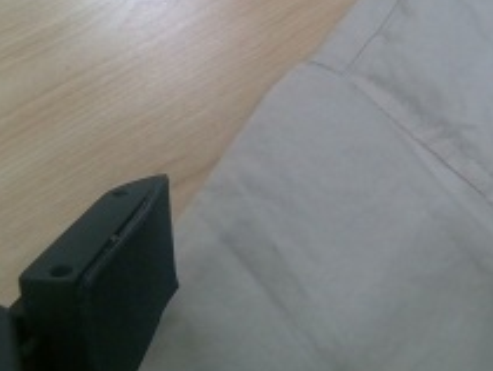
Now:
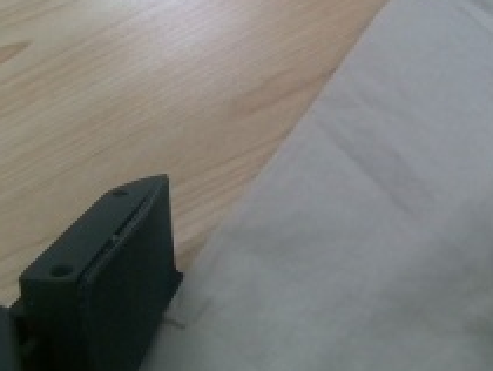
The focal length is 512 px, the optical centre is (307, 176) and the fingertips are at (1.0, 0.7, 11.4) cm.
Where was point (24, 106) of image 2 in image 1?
out of view
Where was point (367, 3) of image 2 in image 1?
[265, 80]
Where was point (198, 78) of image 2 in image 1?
[86, 171]
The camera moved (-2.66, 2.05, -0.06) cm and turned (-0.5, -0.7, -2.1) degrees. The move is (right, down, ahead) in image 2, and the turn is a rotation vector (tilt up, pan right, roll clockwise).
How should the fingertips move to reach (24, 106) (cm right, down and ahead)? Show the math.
Same point in image 1: out of view, so can't triangulate
Estimated depth: about 12.9 cm
Right of the camera = (x - centre x) * depth / focal length = (24 - 307) * 12.9 / 512 = -7.1 cm
Down from the camera = (y - centre y) * depth / focal length = (106 - 176) * 12.9 / 512 = -1.8 cm
Offset = (right, down, depth) - fingertips = (-7.1, -1.8, 12.9) - (1.0, 0.7, 11.4) = (-8.1, -2.5, 1.5) cm
If I closed now, would that point be between the fingertips? no
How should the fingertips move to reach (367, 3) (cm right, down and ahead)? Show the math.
Same point in image 1: (265, 80)
Lens distortion: small
Corrected for the turn = (265, 80) rotated by (0.5, 0.7, 2.1) degrees = (275, 74)
Parallax in x = 275 - 367 = -92 px
Pixels from centre = 275 - 307 = -32 px
Depth = (focal length * move right - pixels from centre * move ahead) / parallax = (512 * (-2.66) - (-32) * (-0.06)) / (-92) = (-1361.92 - 1.92) / (-92) = -1363.84 / (-92) = 14.8 cm
Right of the camera = (x - centre x) * depth / focal length = (367 - 307) * 14.8 / 512 = 1.7 cm
Down from the camera = (y - centre y) * depth / focal length = (3 - 176) * 14.8 / 512 = -5.0 cm
Offset = (right, down, depth) - fingertips = (1.7, -5.0, 14.8) - (1.0, 0.7, 11.4) = (0.7, -5.7, 3.4) cm
If I closed now, would that point be between the fingertips? no
